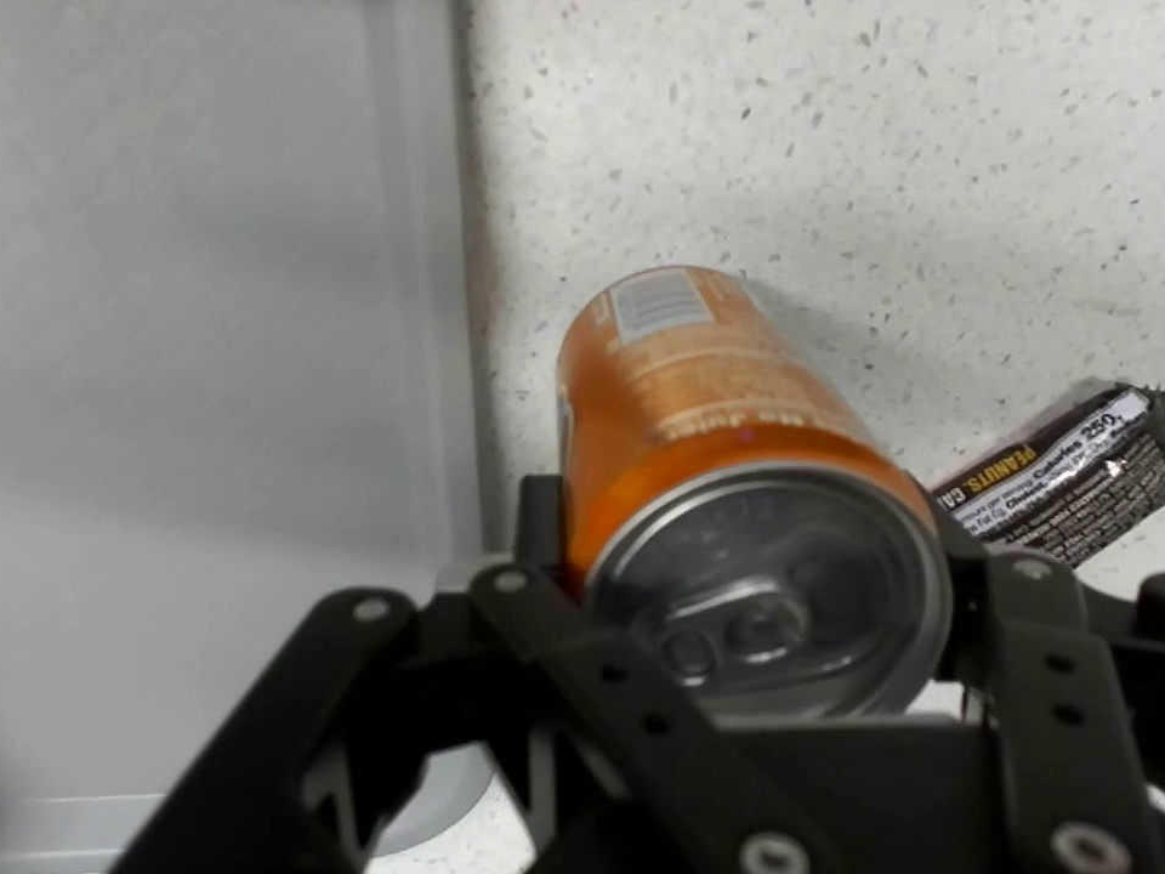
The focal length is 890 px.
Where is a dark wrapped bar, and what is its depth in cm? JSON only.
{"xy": [1067, 475], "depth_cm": 23.1}
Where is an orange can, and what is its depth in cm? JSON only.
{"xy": [703, 376], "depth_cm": 15.0}
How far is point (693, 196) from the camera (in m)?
0.213
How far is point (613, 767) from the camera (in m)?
0.081
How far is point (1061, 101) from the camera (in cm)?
20.5
